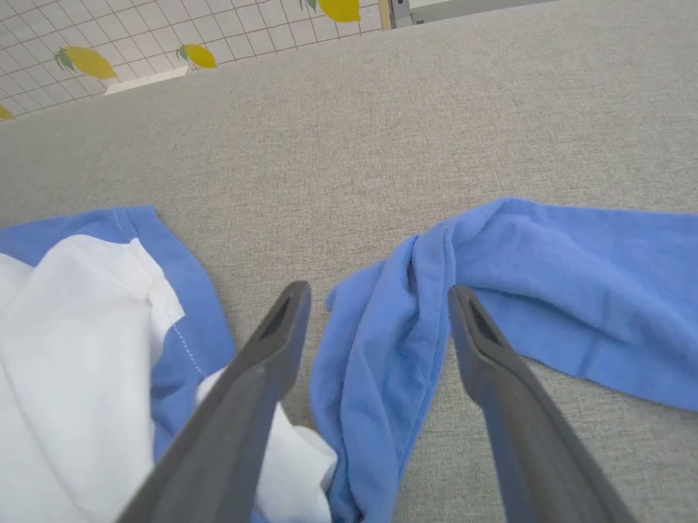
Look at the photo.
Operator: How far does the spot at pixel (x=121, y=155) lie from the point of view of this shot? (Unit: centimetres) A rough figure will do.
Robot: 30 centimetres.
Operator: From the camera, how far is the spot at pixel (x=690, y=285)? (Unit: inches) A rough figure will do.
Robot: 6 inches.
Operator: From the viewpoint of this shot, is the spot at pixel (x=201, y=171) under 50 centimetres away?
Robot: Yes.
